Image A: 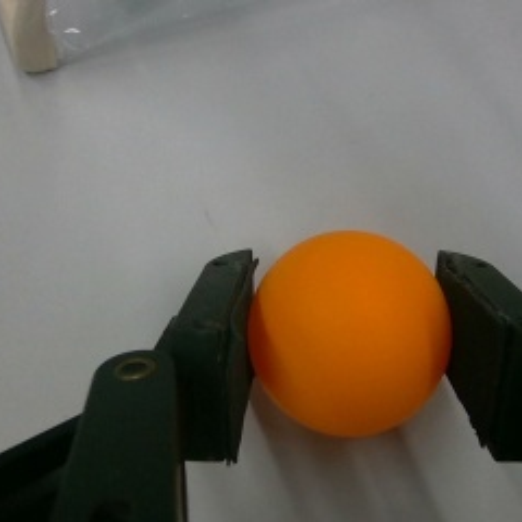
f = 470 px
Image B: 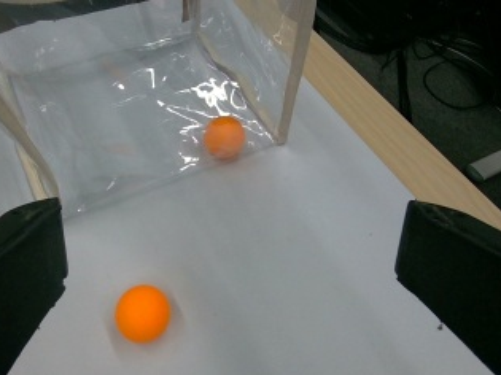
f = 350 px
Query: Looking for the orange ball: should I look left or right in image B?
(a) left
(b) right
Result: (a)
